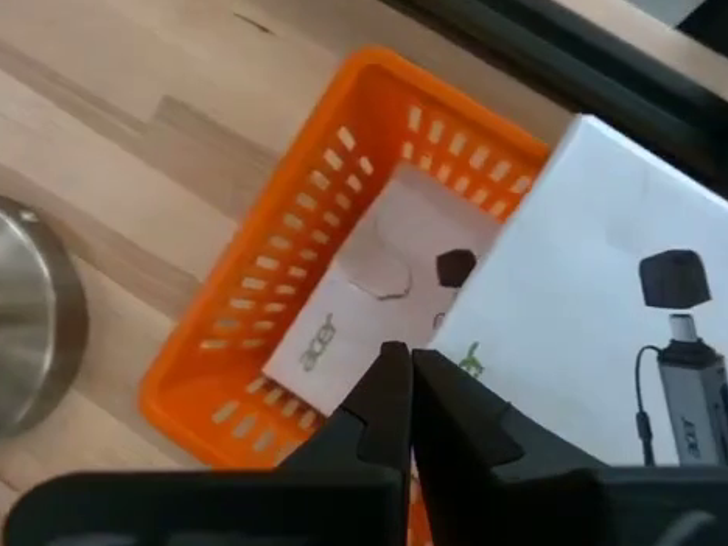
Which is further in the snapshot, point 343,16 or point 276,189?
point 343,16

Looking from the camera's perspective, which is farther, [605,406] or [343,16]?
[343,16]

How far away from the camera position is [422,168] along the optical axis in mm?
176

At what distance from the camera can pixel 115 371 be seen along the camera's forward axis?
0.627 ft

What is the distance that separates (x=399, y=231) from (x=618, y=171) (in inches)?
3.28

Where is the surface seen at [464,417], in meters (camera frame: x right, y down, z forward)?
(0.014, 0.020, 0.071)

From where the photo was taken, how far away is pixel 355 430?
6.7 cm

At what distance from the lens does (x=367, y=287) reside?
0.600 feet

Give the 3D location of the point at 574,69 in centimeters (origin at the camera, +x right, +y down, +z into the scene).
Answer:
(7.0, -6.7, 16.6)

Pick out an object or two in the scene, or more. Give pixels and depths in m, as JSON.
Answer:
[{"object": "white card", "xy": [357, 330], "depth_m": 0.184}]

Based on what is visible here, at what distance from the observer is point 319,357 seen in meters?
0.185

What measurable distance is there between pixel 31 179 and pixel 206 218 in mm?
73

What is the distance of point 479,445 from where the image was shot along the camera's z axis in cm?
6.3

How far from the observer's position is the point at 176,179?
0.192 metres

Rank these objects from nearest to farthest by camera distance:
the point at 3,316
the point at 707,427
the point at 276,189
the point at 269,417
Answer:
the point at 707,427
the point at 276,189
the point at 269,417
the point at 3,316

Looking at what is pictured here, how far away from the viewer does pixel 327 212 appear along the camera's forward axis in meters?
0.166

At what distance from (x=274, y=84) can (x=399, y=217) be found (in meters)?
0.069
